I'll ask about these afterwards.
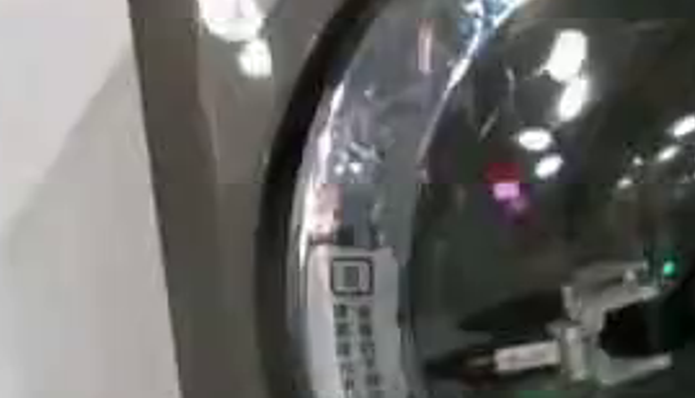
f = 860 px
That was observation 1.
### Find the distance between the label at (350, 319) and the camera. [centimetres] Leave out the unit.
51.6

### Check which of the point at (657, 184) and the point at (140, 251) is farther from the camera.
point at (140, 251)

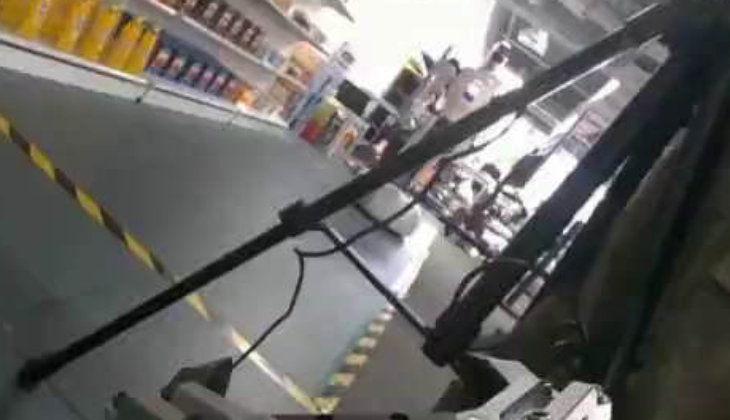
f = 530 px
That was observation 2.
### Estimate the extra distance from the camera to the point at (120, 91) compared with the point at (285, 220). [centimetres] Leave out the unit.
166.9

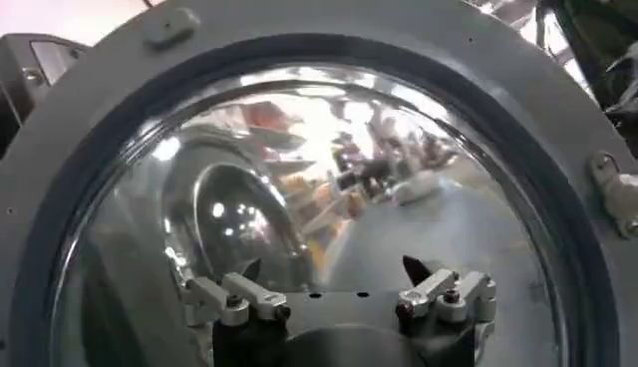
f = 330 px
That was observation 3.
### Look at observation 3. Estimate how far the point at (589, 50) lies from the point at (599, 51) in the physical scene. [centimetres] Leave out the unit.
2.8

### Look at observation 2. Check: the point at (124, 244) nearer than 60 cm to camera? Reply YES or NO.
NO

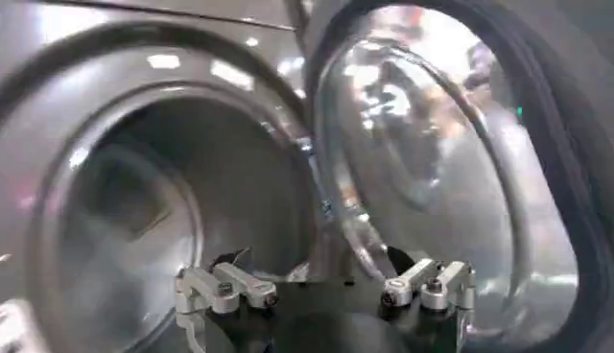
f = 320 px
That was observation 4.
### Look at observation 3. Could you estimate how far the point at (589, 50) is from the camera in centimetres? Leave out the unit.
102.5

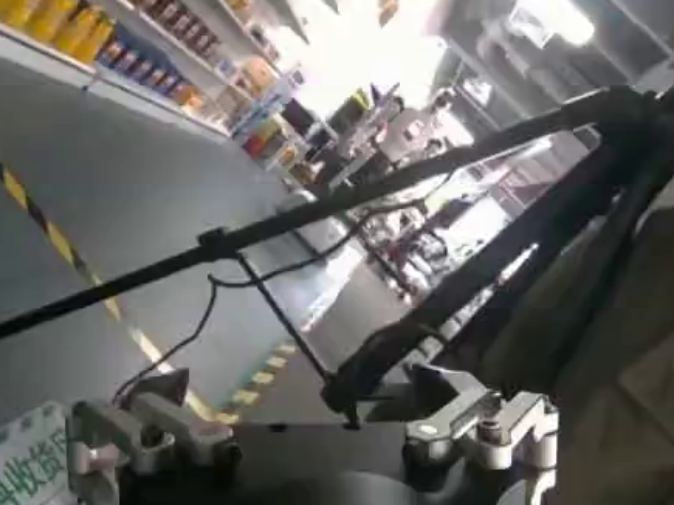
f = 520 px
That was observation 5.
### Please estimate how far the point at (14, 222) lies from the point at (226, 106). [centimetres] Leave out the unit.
306.9

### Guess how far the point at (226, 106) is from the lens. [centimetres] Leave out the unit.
401.1

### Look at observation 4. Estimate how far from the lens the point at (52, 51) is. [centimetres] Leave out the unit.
31.4

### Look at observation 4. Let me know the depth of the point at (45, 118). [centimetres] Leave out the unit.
31.5

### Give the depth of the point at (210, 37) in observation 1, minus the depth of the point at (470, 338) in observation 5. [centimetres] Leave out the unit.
-13.5

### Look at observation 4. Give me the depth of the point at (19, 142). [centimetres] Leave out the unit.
29.6

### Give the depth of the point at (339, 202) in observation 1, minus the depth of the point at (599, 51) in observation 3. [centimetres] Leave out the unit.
-50.0

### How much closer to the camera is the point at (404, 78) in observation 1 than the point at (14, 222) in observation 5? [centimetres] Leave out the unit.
61.2

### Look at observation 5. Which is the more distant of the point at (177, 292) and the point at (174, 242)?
point at (174, 242)

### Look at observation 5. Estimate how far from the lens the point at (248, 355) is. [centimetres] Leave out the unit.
165.7

